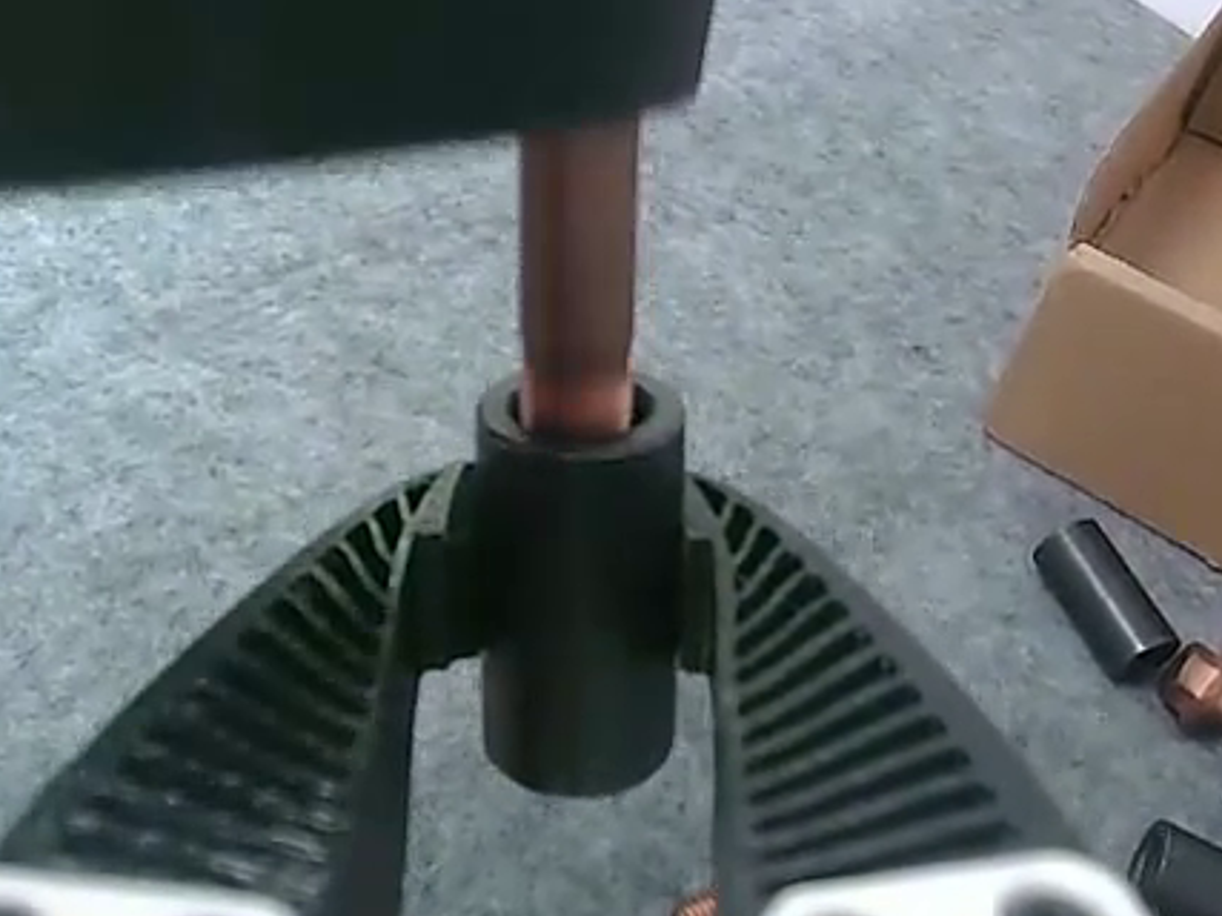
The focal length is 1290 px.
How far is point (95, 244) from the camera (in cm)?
34.9
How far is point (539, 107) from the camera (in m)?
0.092
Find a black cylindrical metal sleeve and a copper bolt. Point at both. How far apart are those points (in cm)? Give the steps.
Black cylindrical metal sleeve: at (1126, 631), depth ≈ 29.2 cm
Copper bolt: at (1203, 694), depth ≈ 28.4 cm
Difference across the image ≈ 1.8 cm
Depth difference = 29.2 - 28.4 = 0.8 cm
Straight-line distance = sqrt(difference across the image^2 + depth difference^2) = sqrt(1.8^2 + 0.8^2) = 2.0 cm
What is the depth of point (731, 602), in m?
0.109
